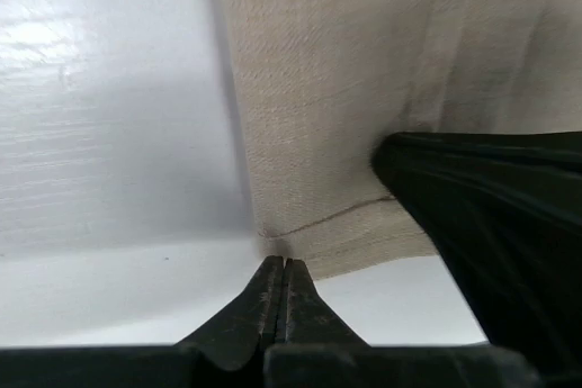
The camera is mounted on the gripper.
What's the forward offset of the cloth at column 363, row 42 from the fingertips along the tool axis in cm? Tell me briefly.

About 2.6 cm.

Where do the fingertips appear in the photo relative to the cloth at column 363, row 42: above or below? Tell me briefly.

In the photo, the fingertips are below the cloth at column 363, row 42.

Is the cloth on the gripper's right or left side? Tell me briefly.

right

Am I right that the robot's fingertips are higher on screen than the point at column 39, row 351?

Yes.

